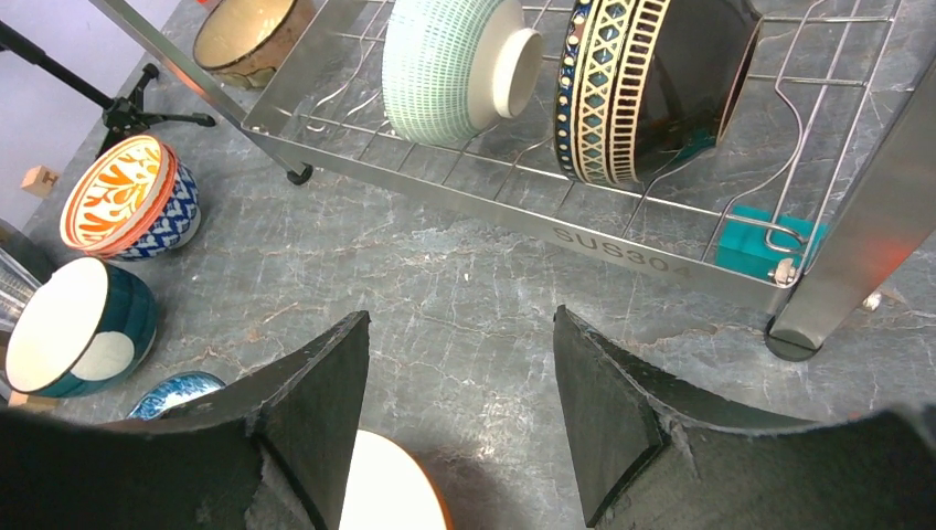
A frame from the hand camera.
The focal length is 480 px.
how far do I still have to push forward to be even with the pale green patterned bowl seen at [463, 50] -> 15.2 cm
